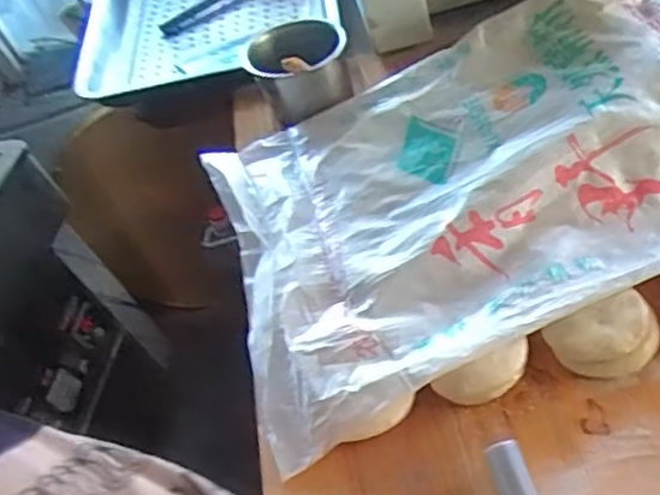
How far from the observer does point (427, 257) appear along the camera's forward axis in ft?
2.508

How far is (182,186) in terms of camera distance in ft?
5.892

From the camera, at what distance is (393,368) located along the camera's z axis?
26.92 inches

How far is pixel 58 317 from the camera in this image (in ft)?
5.013

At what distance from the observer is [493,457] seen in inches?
23.20

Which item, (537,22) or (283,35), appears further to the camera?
(283,35)

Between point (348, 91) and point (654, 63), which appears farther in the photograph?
point (348, 91)

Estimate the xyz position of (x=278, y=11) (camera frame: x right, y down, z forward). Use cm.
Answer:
(-8.1, -43.8, 144.3)

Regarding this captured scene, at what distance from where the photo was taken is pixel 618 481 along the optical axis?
1.878 feet

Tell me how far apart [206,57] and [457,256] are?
0.674m

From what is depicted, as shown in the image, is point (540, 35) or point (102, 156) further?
point (102, 156)

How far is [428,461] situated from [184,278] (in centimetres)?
144.4

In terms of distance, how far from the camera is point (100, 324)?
5.469ft

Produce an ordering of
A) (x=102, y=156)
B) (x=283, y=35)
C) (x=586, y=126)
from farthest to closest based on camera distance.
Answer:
(x=102, y=156), (x=283, y=35), (x=586, y=126)

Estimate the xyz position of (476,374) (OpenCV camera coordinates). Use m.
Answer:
(0.137, 0.119, 0.662)

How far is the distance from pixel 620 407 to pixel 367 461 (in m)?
0.238

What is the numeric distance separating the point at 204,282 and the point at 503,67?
4.000ft

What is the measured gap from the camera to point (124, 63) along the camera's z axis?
131.9 cm

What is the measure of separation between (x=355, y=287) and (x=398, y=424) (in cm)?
16.2

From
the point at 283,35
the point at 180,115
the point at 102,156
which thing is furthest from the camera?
the point at 102,156

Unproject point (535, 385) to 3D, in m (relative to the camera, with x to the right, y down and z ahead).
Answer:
(0.197, 0.133, 0.670)

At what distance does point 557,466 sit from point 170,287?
1571mm

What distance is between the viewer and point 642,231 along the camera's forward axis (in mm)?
726
